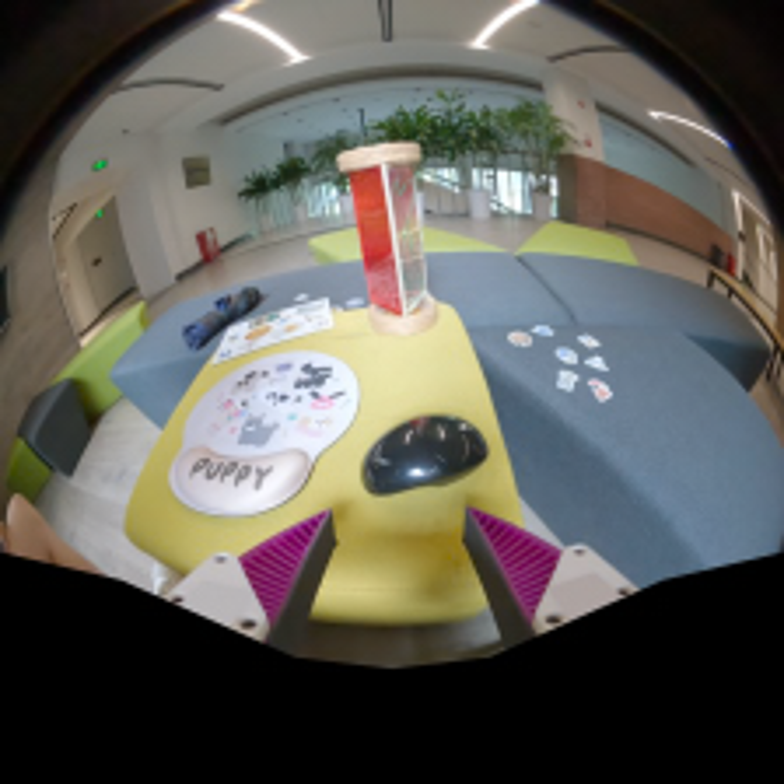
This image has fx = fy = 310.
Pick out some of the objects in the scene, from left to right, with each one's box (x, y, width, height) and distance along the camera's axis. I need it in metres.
1. red fire extinguisher: [196, 228, 24, 34], 4.151 m
2. white sticker sheet: [214, 298, 118, 66], 0.485 m
3. green potted plant: [238, 168, 38, 63], 4.885 m
4. green potted plant: [273, 158, 39, 62], 4.728 m
5. green potted plant: [312, 130, 48, 87], 4.611 m
6. black computer mouse: [364, 416, 122, 78], 0.230 m
7. small sticker: [556, 346, 22, 18], 0.406 m
8. small sticker: [556, 371, 22, 21], 0.370 m
9. small sticker: [588, 378, 24, 24], 0.343 m

